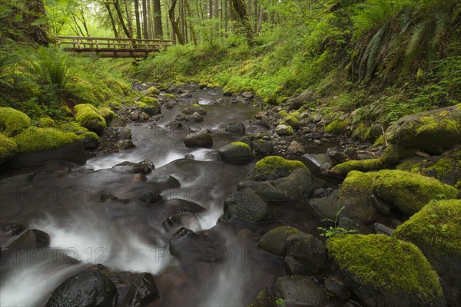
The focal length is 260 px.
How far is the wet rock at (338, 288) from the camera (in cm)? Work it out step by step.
Endpoints: (327, 276), (347, 300)
Actual span ≈ 30.8 cm
Apparent span = √((347 − 327)² + (300 − 276)²) = 31 px
Distance from the camera = focal length × actual span / apparent span = 260 × 30.8 / 31 = 258.3 cm
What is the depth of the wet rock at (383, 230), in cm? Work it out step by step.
Endpoints: (373, 225), (394, 230)
Actual span ≈ 27.5 cm
Apparent span = √((394 − 373)² + (230 − 225)²) = 22 px
Distance from the camera = focal length × actual span / apparent span = 260 × 27.5 / 22 = 325.0 cm
